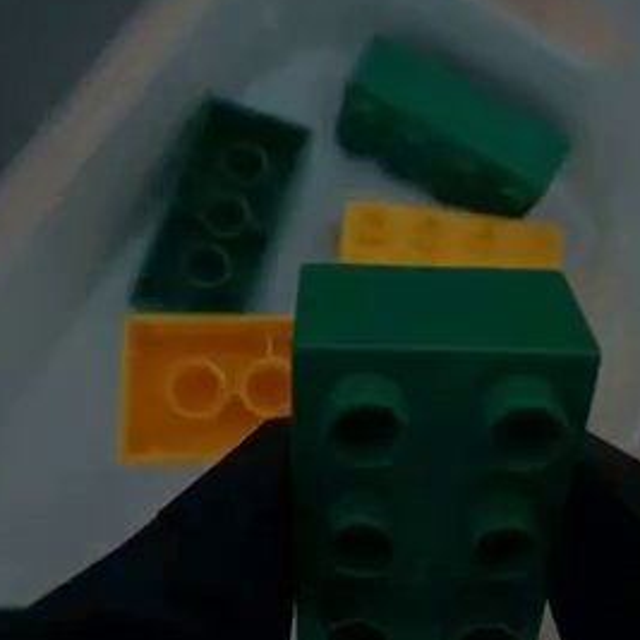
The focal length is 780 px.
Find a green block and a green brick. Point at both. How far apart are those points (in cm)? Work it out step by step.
Green block: at (236, 161), depth ≈ 21.6 cm
Green brick: at (447, 133), depth ≈ 21.6 cm
Difference in the image plane ≈ 5.9 cm
Depth difference = 21.6 - 21.6 = 0.0 cm
Straight-line distance = √(difference in the image plane² + depth difference²) = √(5.9² + 0.0²) = 5.9 cm
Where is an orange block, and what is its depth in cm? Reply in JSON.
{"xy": [207, 360], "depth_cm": 16.7}
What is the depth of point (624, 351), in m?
0.234
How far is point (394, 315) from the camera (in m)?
0.087
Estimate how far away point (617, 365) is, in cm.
23.4
